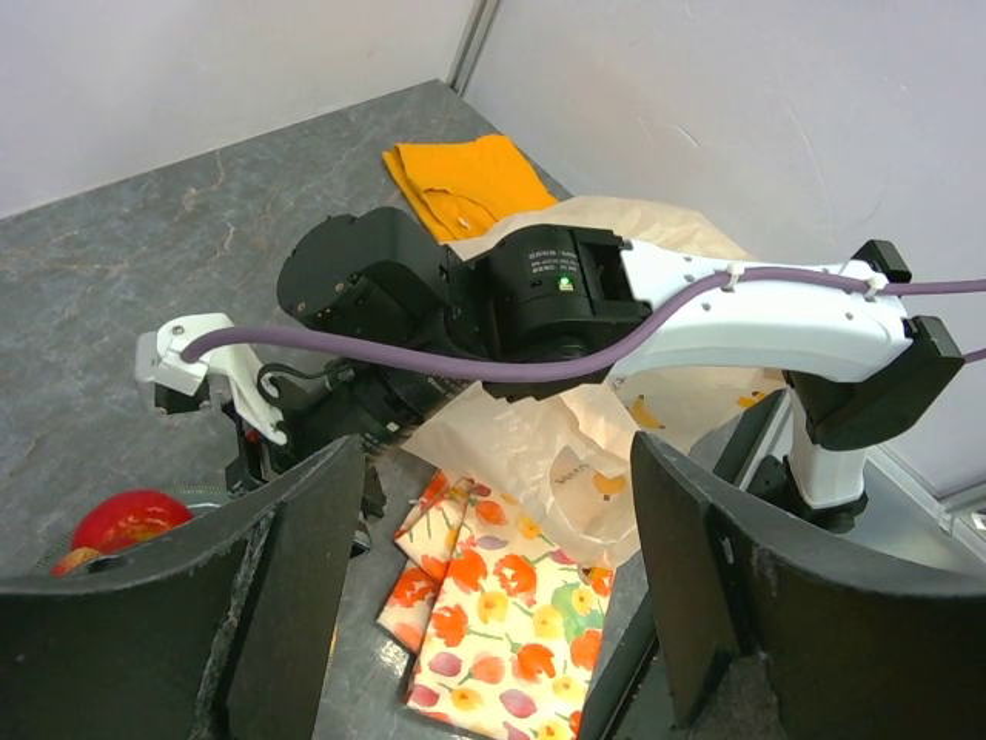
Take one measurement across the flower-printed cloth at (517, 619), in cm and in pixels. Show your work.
Real size: about 19.1 cm
Edges: (396, 585), (599, 642)
Size in pixels = sqrt((599 - 396)^2 + (642 - 585)^2) = 211 px
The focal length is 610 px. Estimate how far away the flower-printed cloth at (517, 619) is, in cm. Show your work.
Distance from the camera = focal length * real size / size in pixels = 610 * 19.1 / 211 = 55.2 cm
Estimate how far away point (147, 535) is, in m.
0.40
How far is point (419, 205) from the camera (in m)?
0.79
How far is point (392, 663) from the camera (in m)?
0.49
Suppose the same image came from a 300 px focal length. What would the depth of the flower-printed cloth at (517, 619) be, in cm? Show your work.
Distance from the camera = focal length * real size / size in pixels = 300 * 19.1 / 211 = 27.2 cm
